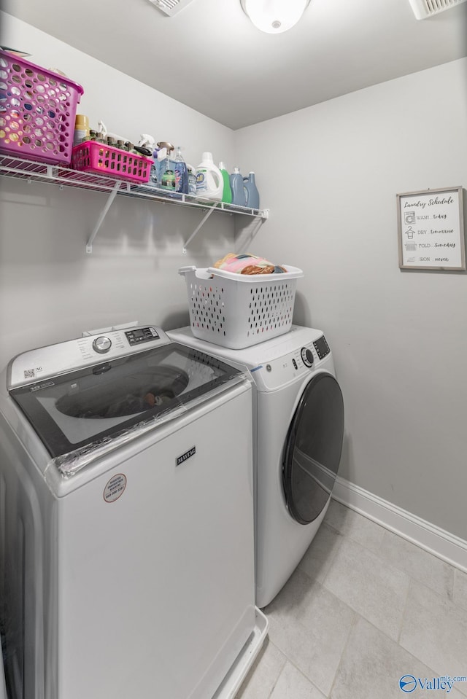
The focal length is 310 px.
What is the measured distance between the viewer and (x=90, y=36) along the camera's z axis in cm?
129

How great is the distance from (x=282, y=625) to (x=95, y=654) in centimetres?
108

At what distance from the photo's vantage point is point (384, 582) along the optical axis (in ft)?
5.38

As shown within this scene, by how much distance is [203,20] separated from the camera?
1.21 meters

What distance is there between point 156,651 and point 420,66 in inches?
101

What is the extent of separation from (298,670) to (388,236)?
2.10 metres

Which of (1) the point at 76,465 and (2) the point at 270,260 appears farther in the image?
(2) the point at 270,260

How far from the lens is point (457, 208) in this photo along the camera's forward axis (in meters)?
1.49

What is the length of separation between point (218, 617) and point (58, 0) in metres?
2.32

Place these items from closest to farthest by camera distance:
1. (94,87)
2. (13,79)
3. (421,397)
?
(13,79) < (94,87) < (421,397)

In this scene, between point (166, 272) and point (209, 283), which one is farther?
point (166, 272)

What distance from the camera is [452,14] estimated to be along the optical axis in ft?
3.84

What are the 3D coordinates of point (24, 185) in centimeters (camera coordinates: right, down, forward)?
(-86, -67, 127)

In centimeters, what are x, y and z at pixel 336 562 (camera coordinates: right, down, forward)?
(58, 121, 175)

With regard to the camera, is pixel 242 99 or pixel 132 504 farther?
pixel 242 99

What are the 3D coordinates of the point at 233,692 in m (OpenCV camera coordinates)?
(0.00, 1.33, 1.19)

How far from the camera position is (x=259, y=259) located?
5.14ft

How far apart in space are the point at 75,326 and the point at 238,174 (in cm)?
137

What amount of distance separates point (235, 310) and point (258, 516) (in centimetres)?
92

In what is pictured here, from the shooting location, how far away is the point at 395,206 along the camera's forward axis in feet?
5.45

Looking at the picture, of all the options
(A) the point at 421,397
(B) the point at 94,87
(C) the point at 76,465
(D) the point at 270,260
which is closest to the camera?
(C) the point at 76,465

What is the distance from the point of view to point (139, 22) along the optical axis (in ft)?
3.99

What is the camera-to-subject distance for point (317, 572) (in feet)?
5.57
